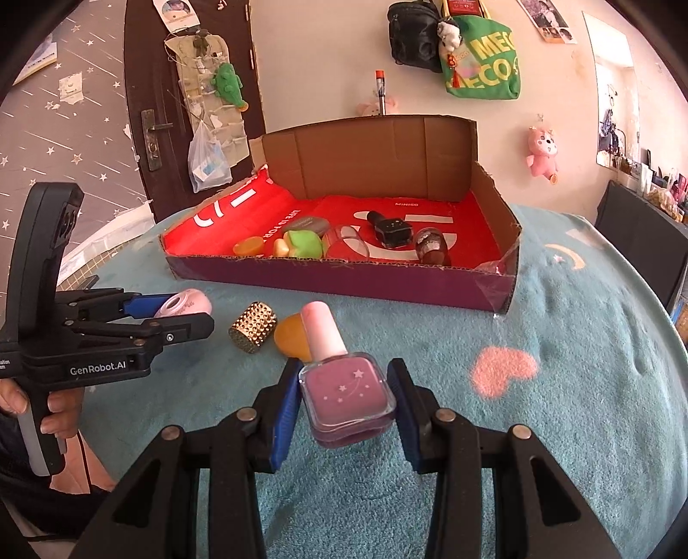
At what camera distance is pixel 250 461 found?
61 mm

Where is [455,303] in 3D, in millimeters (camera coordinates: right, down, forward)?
(85, 4, 190)

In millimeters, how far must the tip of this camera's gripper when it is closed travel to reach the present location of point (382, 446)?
45

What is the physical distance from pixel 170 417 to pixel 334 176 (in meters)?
0.406

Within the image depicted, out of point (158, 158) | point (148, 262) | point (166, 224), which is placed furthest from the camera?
point (158, 158)

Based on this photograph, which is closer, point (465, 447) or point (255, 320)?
point (465, 447)

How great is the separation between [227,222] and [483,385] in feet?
1.194

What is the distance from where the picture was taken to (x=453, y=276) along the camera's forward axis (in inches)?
6.53

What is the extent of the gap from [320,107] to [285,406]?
55.65 inches

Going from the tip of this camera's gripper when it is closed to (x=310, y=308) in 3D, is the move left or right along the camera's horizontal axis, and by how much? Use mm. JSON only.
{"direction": "left", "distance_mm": 20}

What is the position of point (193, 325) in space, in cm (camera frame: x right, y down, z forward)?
(-10.1, 1.8, 15.6)

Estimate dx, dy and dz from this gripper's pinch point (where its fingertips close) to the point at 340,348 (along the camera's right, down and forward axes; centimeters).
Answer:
(-0.3, -1.4, -0.9)

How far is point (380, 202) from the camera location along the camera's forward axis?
15.46 inches

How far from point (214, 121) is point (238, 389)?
122.1cm

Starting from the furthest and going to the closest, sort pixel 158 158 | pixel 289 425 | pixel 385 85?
pixel 385 85, pixel 158 158, pixel 289 425

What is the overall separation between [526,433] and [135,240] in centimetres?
73.6

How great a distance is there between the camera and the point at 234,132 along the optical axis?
1.006 meters

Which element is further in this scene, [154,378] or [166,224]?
[166,224]

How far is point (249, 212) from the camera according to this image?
0.373 meters

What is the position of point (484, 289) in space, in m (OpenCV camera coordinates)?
(0.098, -0.006, 0.166)

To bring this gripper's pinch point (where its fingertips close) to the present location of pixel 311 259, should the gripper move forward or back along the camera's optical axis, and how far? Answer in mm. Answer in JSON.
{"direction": "forward", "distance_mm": 61}

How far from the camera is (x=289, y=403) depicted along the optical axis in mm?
88

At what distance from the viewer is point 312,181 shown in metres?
0.424

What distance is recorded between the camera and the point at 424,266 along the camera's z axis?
16.7cm

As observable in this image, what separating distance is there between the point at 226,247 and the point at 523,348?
33.9cm

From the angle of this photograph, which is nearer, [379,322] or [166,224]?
[379,322]

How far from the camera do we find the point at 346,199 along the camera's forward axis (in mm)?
410
